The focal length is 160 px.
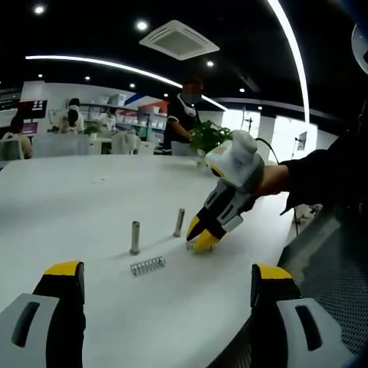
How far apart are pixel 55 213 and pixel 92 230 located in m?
0.119

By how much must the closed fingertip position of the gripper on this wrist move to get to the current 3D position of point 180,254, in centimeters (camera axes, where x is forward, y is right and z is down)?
(14.5, 0.0, 5.7)

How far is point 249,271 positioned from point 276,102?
5573 millimetres

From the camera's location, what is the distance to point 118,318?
121 millimetres

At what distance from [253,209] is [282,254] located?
228 mm

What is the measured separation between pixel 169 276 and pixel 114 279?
0.078 m

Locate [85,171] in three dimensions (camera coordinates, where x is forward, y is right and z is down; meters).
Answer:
(0.624, -0.432, -0.056)

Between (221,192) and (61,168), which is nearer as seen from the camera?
(221,192)

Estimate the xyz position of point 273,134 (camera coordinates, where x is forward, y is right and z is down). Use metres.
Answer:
(4.597, 2.975, -1.659)

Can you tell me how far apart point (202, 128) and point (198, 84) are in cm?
76.0

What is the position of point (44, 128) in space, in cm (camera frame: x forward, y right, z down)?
(346.6, -430.9, -182.2)

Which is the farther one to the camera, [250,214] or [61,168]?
[61,168]

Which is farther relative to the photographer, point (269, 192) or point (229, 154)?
point (269, 192)

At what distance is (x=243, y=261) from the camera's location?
26.1 centimetres

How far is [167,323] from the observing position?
131 millimetres

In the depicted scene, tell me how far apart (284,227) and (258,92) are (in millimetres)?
5423

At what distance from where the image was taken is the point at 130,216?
1.157ft

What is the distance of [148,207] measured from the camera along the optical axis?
417mm

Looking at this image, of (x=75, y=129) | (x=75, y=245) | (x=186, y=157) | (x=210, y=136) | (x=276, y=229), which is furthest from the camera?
(x=75, y=129)

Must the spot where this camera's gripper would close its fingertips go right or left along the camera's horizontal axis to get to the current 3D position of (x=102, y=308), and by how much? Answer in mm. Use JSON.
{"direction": "left", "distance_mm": 85}

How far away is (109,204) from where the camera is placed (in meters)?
0.382

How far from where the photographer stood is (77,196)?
1.275 ft

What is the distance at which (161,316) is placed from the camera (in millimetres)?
139

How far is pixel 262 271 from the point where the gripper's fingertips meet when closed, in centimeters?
6.3

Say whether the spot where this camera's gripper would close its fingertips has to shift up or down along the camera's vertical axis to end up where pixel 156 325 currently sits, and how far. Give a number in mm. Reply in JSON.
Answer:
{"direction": "down", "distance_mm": 90}

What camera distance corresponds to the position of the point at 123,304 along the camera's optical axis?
0.143 m

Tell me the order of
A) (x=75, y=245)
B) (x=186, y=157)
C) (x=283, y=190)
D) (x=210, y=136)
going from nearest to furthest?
1. (x=75, y=245)
2. (x=283, y=190)
3. (x=210, y=136)
4. (x=186, y=157)
